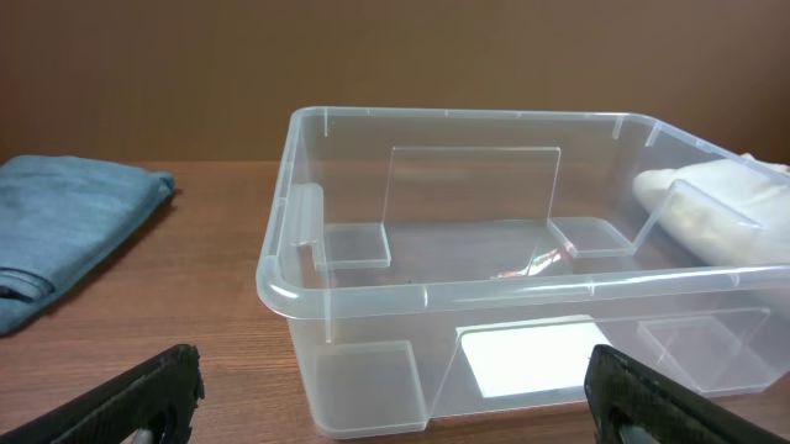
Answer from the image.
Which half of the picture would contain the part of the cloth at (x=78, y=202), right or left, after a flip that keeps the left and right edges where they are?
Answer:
left
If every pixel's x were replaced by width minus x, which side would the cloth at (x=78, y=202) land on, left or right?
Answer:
right
